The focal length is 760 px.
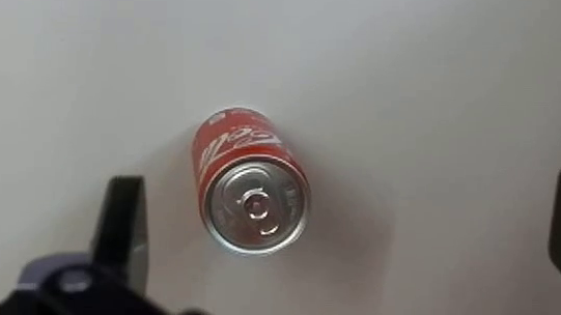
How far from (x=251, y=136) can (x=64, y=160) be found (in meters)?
0.134

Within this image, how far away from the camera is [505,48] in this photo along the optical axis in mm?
488

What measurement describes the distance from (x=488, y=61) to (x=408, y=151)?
76mm

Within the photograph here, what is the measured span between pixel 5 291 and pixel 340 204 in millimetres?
224

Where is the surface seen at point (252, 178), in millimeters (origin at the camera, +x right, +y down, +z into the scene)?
(-14, 10, 377)

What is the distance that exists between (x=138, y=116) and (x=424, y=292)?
228mm

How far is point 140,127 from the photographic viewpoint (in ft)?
1.519

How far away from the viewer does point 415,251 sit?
520 millimetres

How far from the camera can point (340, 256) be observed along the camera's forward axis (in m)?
0.512

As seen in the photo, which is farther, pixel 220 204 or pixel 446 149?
pixel 446 149

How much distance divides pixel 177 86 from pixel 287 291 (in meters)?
0.158

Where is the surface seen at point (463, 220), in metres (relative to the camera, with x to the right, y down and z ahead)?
(0.119, 0.041, 0.519)

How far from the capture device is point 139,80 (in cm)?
45.4

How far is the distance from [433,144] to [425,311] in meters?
0.118

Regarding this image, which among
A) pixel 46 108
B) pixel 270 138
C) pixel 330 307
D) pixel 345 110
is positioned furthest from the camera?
pixel 330 307

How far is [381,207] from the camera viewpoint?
1.661 ft

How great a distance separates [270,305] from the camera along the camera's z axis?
0.513 m

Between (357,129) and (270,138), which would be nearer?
(270,138)

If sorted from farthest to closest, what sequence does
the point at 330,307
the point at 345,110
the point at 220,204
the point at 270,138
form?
the point at 330,307 > the point at 345,110 > the point at 270,138 > the point at 220,204

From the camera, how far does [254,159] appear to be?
37.5 cm

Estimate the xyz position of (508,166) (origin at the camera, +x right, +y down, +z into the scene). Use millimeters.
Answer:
(148, 5, 513)

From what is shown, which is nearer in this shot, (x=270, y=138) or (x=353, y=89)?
(x=270, y=138)

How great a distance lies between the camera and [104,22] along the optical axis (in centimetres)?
44.1
